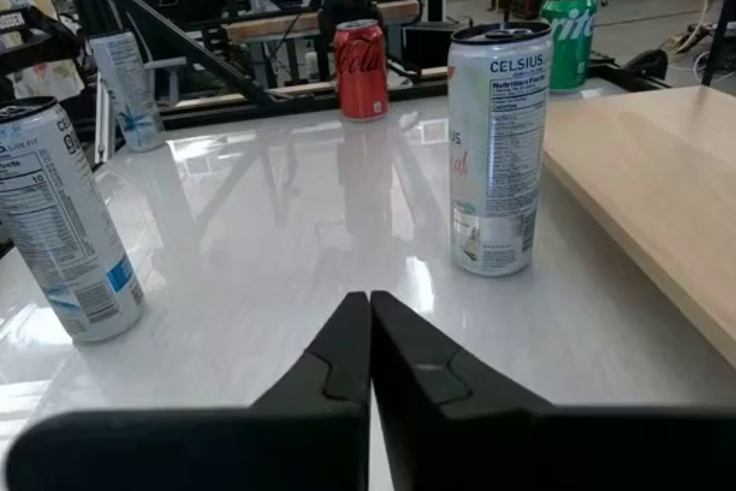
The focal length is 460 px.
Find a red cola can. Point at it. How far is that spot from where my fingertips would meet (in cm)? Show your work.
Where the fingertips would meet: at (370, 316), depth ≈ 10.9 cm
Red cola can: at (357, 41), depth ≈ 59.0 cm
Ahead = object depth - fingertip depth = 59.0 - 10.9 = 48.1 cm
Right of the fingertips ≈ 3.1 cm
Down from the fingertips ≈ -27.3 cm
Distance = √(ahead² + right² + down²) = √(48.1² + 3.1² + (-27.3)²) = 55.4 cm
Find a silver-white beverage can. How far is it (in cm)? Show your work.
Position in the image: (115, 48)
Edges: (110, 97), (149, 84)
Span in pixels = √((149 - 110)² + (97 - 84)²) = 41 px
Physical span ≈ 5.5 cm
Distance from the camera = focal length · physical span / span in pixels = 460 · 5.5 / 41 = 61.7 cm
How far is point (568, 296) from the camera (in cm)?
29.2
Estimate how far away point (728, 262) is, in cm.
23.2
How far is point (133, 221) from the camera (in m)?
0.472
